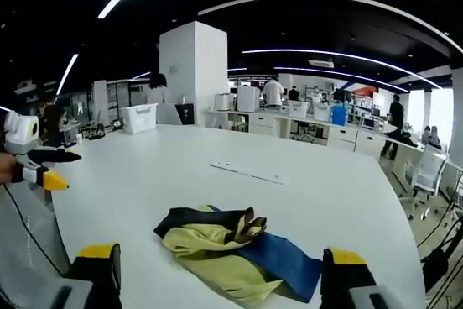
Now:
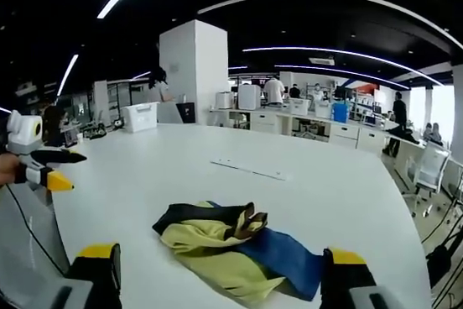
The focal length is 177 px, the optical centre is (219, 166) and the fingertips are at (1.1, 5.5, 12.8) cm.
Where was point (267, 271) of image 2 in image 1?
[266, 274]
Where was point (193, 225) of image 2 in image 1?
[194, 229]
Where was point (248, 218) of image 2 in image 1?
[248, 222]
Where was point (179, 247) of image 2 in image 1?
[180, 250]
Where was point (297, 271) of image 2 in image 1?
[294, 274]
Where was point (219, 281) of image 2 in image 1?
[220, 283]
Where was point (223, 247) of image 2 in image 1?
[224, 250]
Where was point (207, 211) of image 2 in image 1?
[208, 215]
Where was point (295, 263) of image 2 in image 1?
[293, 266]
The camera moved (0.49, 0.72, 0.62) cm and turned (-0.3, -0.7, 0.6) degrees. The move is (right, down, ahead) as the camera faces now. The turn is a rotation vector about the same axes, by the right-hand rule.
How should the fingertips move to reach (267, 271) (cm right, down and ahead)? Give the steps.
In image 1: (266, 274)
Lens distortion: too large to triangulate
Estimated depth ≈ 21.6 cm
Right of the camera ≈ 6.9 cm
Down from the camera ≈ 15.1 cm
From the fingertips = (right, down, depth) − fingertips = (6.9, 15.1, 21.6) − (1.1, 5.5, 12.8) = (5.8, 9.6, 8.8) cm
Is that point where the fingertips would close? no
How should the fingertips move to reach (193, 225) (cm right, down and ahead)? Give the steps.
In image 1: (194, 229)
Lens distortion: small
With the camera's turn undone = (194, 229) rotated by (0.3, 0.7, -0.6) degrees = (197, 228)
Parallax in x = 197 − 193 = 4 px, too small to triangulate
Estimated depth ≈ 29.0 cm
Right of the camera ≈ -4.4 cm
Down from the camera ≈ 10.1 cm
From the fingertips = (right, down, depth) − fingertips = (-4.4, 10.1, 29.0) − (1.1, 5.5, 12.8) = (-5.5, 4.6, 16.2) cm
Is that point where the fingertips would close? no
